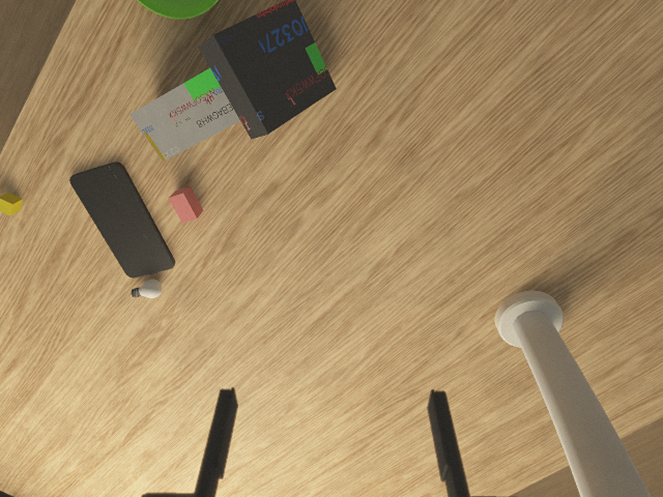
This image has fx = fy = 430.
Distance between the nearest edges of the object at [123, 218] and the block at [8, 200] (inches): 3.2
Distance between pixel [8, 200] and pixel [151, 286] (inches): 8.2
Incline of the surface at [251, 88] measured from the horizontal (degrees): 45
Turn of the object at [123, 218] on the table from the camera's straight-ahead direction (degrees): 22
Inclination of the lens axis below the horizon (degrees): 61
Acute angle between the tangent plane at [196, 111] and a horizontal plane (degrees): 0
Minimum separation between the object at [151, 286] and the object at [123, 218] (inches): 0.3
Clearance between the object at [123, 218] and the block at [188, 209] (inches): 1.9
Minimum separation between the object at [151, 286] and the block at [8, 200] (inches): 7.0
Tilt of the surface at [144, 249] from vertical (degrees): 90
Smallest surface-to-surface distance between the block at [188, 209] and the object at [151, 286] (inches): 4.6
